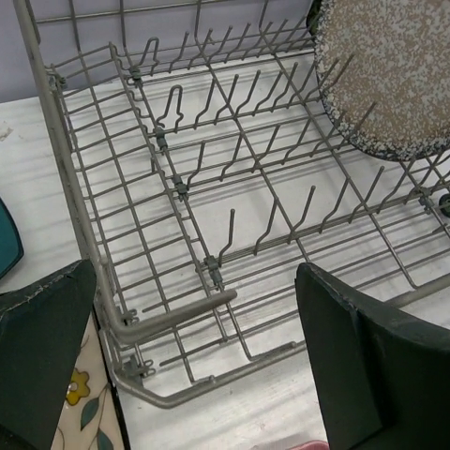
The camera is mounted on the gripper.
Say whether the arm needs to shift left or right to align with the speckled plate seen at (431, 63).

right

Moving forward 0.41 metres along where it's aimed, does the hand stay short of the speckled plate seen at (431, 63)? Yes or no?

no

